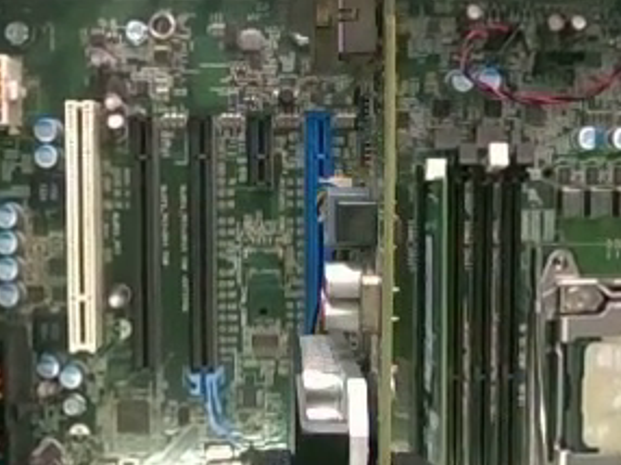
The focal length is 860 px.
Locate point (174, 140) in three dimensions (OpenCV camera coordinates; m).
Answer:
(-0.048, -0.033, 0.301)

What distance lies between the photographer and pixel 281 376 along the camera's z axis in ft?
1.013

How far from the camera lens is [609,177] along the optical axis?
31.0cm

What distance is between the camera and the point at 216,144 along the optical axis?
0.989 feet

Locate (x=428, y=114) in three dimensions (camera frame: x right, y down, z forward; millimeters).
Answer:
(42, -42, 305)

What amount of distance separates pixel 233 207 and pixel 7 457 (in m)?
0.113

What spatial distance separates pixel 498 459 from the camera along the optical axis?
314 mm

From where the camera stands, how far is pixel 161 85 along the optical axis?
0.300 metres

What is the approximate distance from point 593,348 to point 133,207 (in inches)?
6.75

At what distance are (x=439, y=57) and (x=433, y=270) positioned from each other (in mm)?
76

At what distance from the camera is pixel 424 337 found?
1.015 feet

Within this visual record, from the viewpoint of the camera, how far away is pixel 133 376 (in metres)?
0.305

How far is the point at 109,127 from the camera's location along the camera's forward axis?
0.294 m

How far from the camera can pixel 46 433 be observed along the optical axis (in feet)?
1.000

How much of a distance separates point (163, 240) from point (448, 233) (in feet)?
0.331

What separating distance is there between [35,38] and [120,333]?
108mm

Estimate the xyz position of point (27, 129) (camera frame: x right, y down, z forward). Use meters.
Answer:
(-0.099, -0.036, 0.297)

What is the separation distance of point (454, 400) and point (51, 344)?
0.146 m
